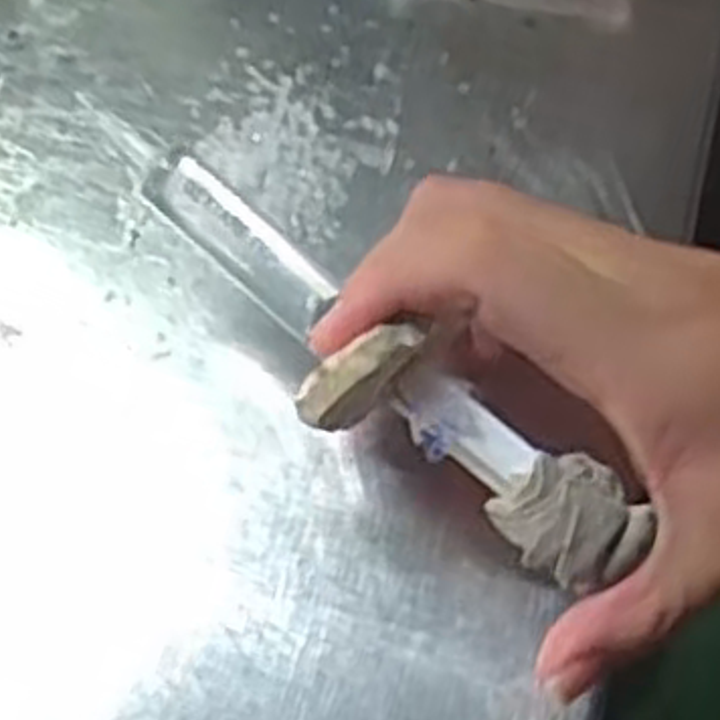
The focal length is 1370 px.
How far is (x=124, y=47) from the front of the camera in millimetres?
411

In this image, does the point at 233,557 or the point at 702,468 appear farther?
the point at 233,557

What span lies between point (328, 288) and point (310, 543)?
2.73 inches

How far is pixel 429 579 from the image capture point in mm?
346

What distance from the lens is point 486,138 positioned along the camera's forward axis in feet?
1.310

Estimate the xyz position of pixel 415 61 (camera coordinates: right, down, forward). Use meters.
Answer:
(0.016, -0.085, 0.408)

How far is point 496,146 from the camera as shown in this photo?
399 millimetres

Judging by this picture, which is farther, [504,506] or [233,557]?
[233,557]

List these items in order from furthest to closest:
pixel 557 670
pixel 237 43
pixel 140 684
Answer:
pixel 237 43
pixel 140 684
pixel 557 670

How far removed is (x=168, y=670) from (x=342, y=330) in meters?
0.100

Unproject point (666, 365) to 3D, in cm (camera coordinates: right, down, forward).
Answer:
(6.6, 0.1, 30.2)

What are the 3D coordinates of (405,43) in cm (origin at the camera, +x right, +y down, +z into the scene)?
(1.3, -9.0, 40.9)

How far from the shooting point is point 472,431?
31.2 cm

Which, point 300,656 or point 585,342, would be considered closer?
point 585,342

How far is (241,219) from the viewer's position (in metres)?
0.319

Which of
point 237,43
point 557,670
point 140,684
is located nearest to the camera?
point 557,670

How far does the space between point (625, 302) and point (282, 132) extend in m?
0.134

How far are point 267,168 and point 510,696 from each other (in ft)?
0.532

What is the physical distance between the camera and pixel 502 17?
1.378 ft

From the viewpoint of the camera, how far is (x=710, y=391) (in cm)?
30.3

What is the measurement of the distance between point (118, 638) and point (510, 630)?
0.098m

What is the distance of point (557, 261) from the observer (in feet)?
0.998

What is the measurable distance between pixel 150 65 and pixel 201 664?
0.582 ft
